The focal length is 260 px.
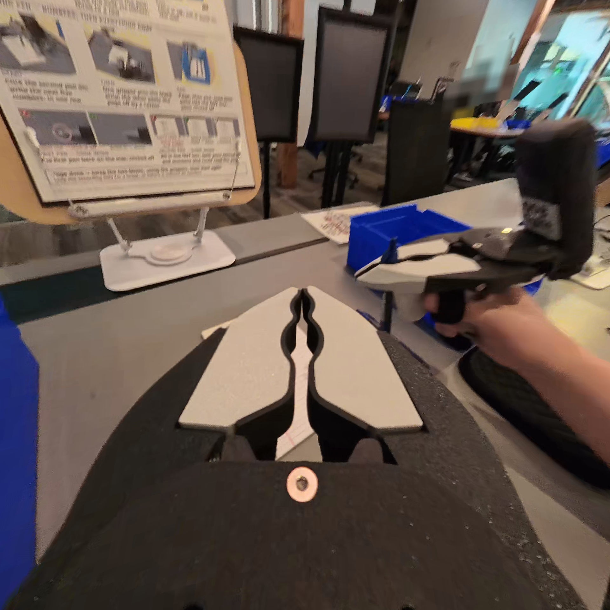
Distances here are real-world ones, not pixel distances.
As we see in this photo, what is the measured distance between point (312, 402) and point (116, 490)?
0.046m

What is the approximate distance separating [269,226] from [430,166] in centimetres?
106.0

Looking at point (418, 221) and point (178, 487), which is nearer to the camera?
point (178, 487)

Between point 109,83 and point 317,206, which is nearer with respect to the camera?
point 109,83

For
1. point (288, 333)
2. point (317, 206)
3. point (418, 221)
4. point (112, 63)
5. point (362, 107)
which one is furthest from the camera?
point (317, 206)

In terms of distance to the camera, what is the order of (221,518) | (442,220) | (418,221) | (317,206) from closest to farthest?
(221,518)
(442,220)
(418,221)
(317,206)

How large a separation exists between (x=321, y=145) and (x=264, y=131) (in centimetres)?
235.3

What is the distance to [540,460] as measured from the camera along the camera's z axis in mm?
281

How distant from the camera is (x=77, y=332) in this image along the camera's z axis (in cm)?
35.2

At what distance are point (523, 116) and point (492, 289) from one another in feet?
21.367

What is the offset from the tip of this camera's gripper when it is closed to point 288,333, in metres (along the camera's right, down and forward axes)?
(-0.005, 0.018, -0.049)

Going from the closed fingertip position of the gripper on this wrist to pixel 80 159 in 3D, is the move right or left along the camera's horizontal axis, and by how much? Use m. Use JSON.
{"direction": "left", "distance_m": 0.282}

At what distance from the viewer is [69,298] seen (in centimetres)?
40.0

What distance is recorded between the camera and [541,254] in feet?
0.628

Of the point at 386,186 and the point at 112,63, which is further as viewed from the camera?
the point at 386,186

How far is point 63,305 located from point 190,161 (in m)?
0.292

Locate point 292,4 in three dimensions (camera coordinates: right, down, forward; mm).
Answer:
(-104, -2486, 2116)

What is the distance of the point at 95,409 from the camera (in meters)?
0.276

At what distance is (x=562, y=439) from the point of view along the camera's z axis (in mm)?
277

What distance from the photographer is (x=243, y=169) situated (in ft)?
1.408

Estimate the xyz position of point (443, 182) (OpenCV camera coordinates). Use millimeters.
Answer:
(743, -658, 1374)

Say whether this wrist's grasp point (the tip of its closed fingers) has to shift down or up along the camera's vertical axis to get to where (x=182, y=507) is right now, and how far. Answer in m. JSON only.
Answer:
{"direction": "down", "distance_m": 0.044}

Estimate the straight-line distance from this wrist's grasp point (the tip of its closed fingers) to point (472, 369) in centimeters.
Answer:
31.9

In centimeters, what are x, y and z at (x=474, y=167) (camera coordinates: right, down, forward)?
(309.3, -251.8, 468.0)

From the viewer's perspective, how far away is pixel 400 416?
0.067 meters

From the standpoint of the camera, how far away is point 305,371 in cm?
33.8

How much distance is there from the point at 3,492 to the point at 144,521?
237 millimetres
